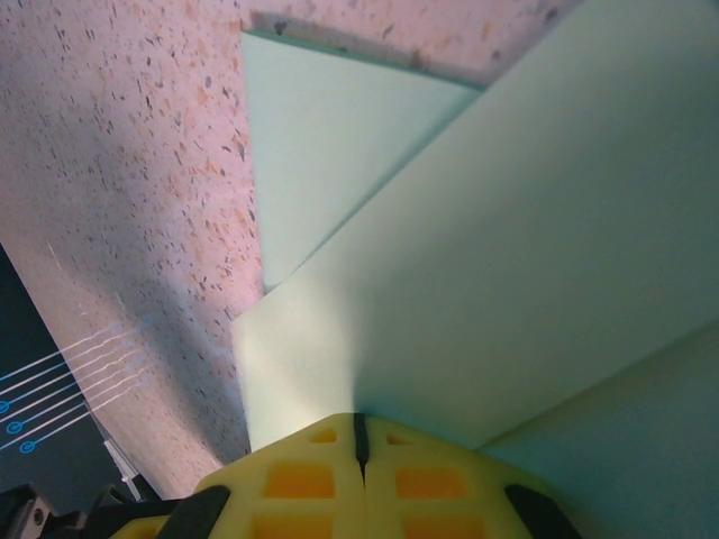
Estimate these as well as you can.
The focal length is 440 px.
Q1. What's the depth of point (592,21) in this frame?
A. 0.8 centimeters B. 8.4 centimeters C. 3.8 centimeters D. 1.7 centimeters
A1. C. 3.8 centimeters

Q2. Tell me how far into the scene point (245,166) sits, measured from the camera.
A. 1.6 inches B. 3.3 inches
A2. B. 3.3 inches

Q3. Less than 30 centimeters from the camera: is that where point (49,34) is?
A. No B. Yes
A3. B. Yes

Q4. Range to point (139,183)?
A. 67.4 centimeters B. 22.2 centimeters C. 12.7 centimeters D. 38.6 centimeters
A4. C. 12.7 centimeters

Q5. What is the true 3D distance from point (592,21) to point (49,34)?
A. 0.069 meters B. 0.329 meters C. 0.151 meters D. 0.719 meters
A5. C. 0.151 meters

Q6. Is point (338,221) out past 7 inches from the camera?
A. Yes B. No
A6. B. No

